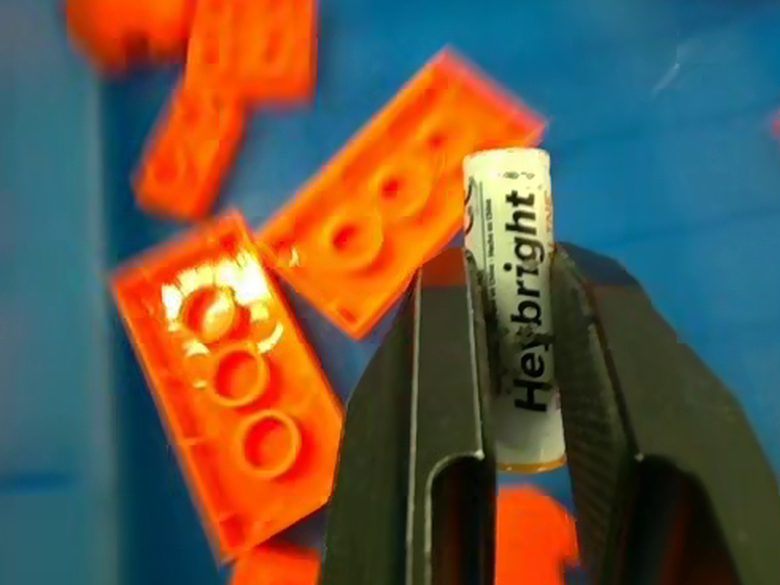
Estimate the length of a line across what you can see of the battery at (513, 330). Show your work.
Real size ≈ 4.8 cm
Endpoints: (504, 150), (520, 469)
Size in pixels = √((520 − 504)² + (469 − 150)²) = 319 px
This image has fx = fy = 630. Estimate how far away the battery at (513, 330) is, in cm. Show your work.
Distance = focal length × real size ÷ size in pixels = 630 × 4.8 ÷ 319 = 9.5 cm
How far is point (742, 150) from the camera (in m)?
0.164
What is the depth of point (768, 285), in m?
0.150
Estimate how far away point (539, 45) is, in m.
0.178
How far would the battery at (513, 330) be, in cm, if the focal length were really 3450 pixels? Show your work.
Distance = focal length × real size ÷ size in pixels = 3450 × 4.8 ÷ 319 = 51.9 cm
